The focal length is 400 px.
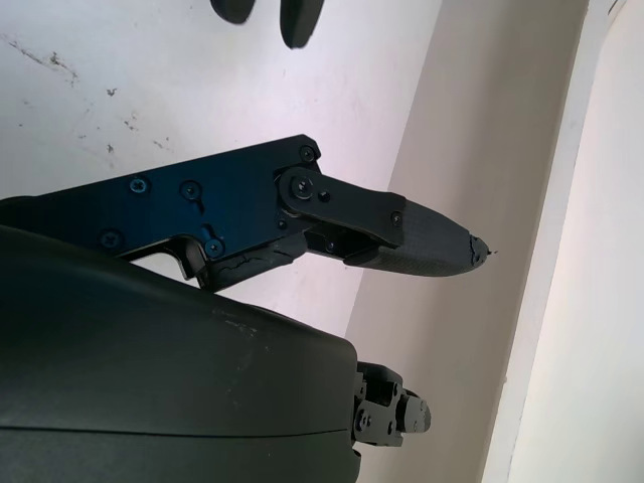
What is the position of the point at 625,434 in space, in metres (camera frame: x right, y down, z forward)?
(0.645, 0.419, 0.857)

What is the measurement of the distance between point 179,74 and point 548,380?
0.921m

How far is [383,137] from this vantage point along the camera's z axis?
0.685m

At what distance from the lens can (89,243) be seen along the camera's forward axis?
0.217 ft

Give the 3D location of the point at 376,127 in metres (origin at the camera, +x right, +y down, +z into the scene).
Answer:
(0.076, -0.188, 0.645)

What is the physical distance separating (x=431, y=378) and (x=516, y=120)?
64.4 cm

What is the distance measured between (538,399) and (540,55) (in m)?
0.809

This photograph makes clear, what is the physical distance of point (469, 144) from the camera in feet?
3.043

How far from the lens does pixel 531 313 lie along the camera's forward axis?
0.756 meters

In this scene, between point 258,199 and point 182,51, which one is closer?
point 258,199

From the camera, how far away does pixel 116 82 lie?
0.728 ft

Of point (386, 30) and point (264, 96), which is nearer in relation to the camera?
point (264, 96)

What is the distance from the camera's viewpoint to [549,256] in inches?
30.45

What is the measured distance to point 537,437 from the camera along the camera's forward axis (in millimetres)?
830

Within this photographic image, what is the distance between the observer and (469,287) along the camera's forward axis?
2.727 ft

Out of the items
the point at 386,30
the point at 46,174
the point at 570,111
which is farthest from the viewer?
the point at 570,111

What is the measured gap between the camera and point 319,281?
0.615 metres

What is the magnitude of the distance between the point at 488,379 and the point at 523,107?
64.9 centimetres

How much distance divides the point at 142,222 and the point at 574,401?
1.028 metres

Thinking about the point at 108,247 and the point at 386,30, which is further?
the point at 386,30

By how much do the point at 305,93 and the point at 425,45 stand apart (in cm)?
48.5

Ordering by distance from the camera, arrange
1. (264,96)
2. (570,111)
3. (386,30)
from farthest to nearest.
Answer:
(570,111), (386,30), (264,96)

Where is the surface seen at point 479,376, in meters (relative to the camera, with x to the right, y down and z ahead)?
(0.289, 0.261, 0.763)
